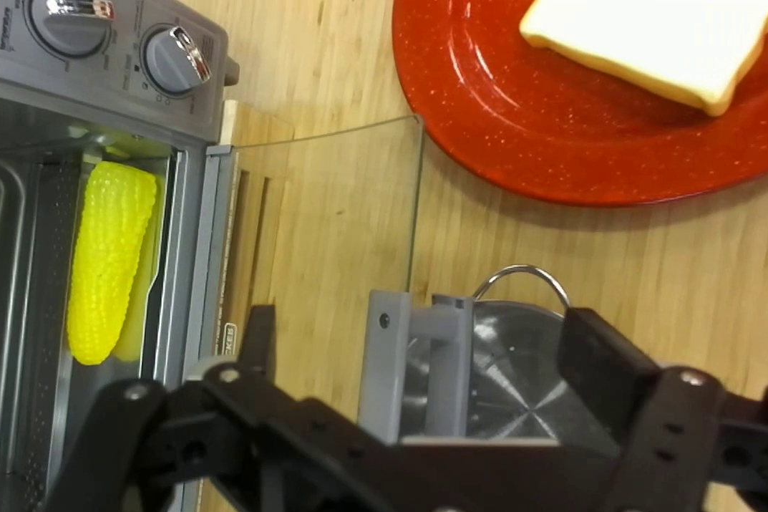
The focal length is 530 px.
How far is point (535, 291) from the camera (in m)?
0.29
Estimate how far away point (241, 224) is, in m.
0.40
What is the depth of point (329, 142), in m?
0.38
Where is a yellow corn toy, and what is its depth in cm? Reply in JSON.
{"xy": [121, 187], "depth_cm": 37.9}
